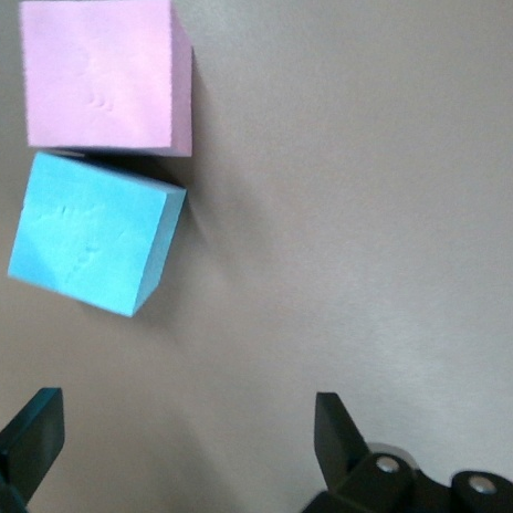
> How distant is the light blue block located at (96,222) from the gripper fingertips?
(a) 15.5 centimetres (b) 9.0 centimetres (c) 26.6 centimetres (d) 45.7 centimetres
(b)
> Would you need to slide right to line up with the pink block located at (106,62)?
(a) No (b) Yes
(a)
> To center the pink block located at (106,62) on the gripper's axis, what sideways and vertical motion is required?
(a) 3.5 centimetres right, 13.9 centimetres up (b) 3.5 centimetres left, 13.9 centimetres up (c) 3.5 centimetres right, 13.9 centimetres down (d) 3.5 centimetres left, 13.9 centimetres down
(b)
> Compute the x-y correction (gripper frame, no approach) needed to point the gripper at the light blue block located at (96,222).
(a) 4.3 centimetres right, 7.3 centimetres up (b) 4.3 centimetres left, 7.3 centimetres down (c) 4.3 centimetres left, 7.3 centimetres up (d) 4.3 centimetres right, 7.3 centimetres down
(c)
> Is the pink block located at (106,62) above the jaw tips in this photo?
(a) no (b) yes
(b)
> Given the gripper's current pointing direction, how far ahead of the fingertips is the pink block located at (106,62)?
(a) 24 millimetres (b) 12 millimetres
(a)
